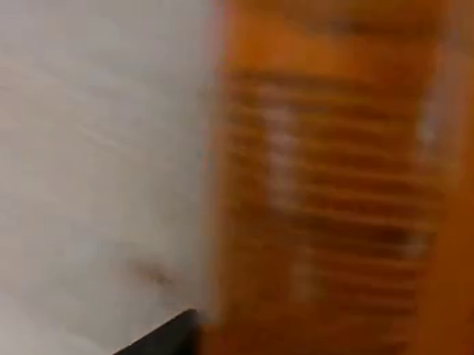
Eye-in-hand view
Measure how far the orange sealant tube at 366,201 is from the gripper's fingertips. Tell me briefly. The separation between the fingertips and the orange sealant tube at 366,201 measures 38 millimetres.
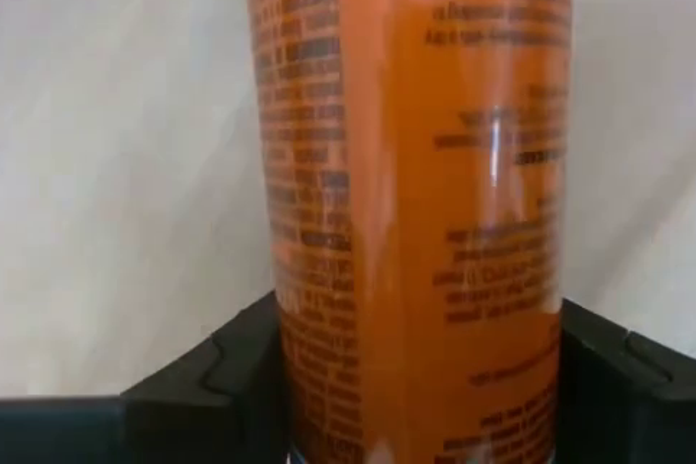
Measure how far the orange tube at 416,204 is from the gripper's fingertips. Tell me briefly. The separation between the fingertips and the orange tube at 416,204 measures 54 millimetres.
